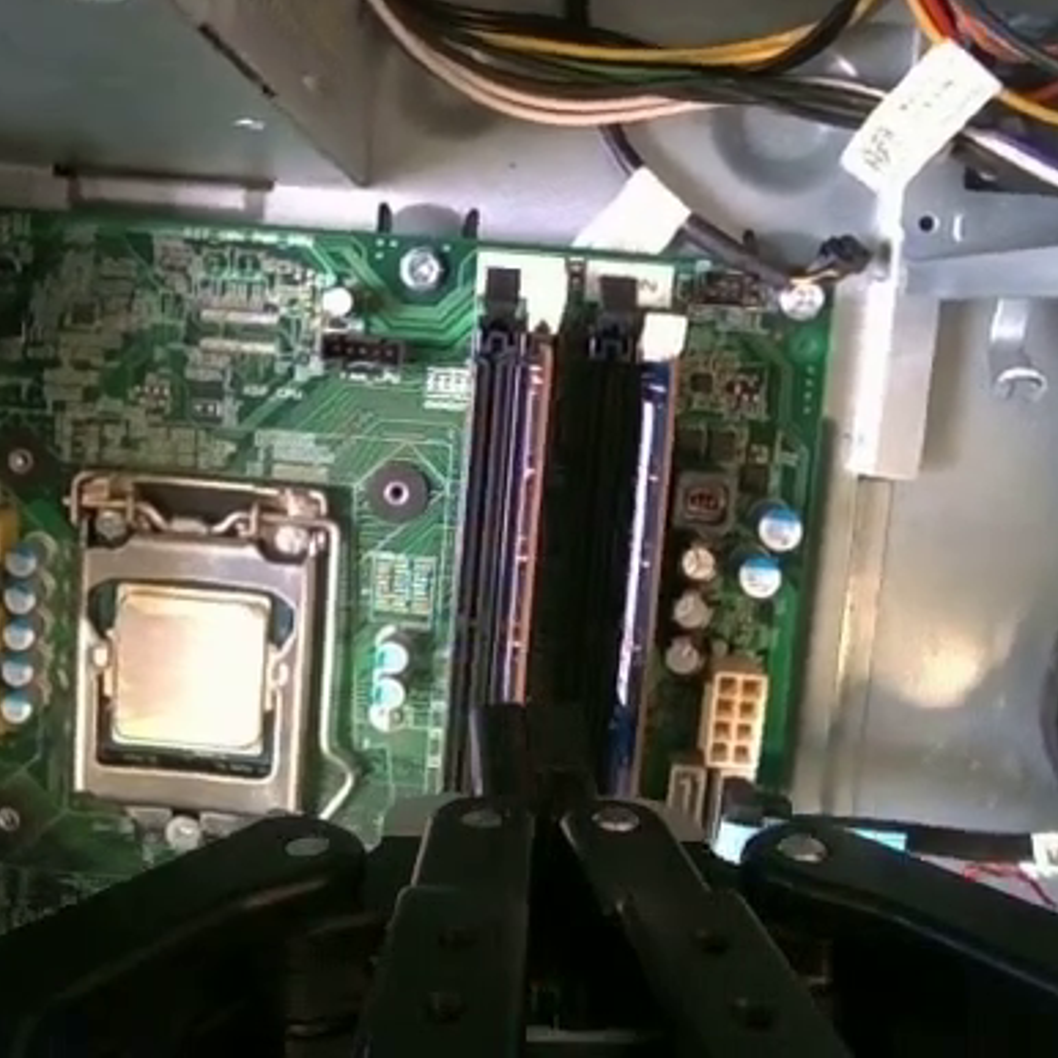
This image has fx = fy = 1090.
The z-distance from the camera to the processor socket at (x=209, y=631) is 21.1 centimeters.
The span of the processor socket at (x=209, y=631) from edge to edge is 5.1 centimeters.
